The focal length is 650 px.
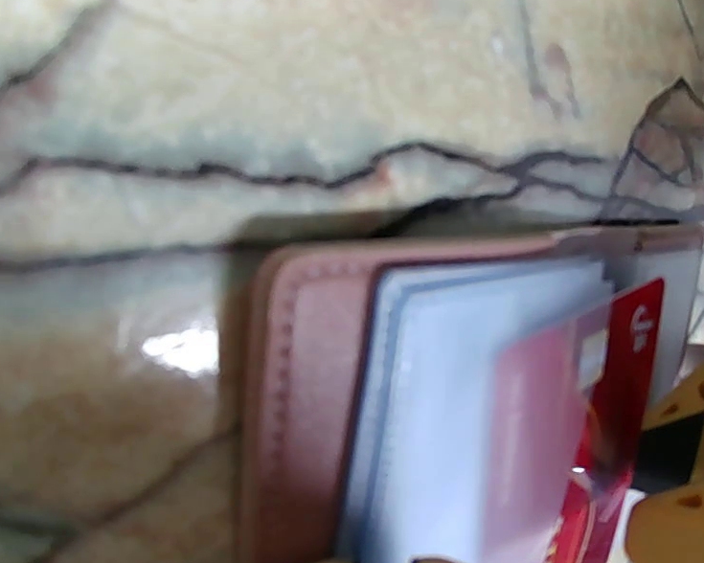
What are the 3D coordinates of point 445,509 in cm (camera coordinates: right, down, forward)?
(1.5, 3.8, 10.0)

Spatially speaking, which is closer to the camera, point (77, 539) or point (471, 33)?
point (77, 539)

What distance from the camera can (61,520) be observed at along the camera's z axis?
0.065 metres

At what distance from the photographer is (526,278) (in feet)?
0.323

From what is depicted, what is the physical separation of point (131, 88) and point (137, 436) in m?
0.039

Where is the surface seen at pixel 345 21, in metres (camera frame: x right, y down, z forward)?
(-0.001, -0.033, 0.076)

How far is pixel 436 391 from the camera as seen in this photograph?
0.092m

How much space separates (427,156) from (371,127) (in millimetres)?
12

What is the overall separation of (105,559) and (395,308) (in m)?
0.050

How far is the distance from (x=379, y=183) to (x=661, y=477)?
0.109 metres

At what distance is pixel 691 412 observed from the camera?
5.23 inches

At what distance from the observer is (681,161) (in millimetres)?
165

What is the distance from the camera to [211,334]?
74 millimetres

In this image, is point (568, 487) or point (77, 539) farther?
point (568, 487)

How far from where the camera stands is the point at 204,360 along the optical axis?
2.93 inches

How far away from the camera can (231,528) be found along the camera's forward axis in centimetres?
8.3

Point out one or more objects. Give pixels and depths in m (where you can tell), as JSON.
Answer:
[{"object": "pink cover", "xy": [280, 388], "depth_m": 0.078}, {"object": "clear sleeve", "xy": [443, 409]}]

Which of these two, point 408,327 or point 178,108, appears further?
point 408,327
